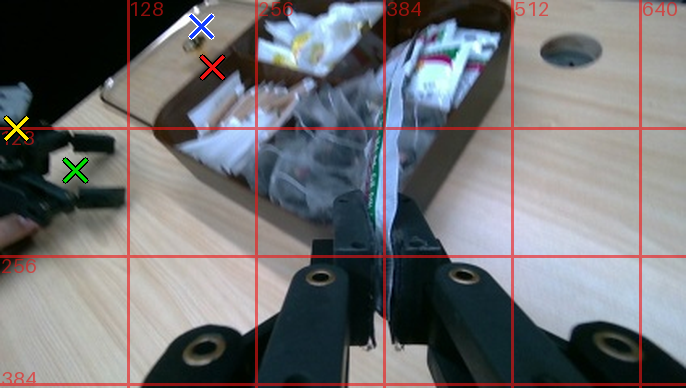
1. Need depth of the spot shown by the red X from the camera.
35.2 centimeters
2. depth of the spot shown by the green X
41.9 centimeters
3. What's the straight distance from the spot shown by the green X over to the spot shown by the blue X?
27.7 centimeters
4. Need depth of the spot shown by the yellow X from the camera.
29.7 centimeters
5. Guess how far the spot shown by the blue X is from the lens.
53.5 centimeters
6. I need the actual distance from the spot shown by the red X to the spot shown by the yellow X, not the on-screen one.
17.2 centimeters
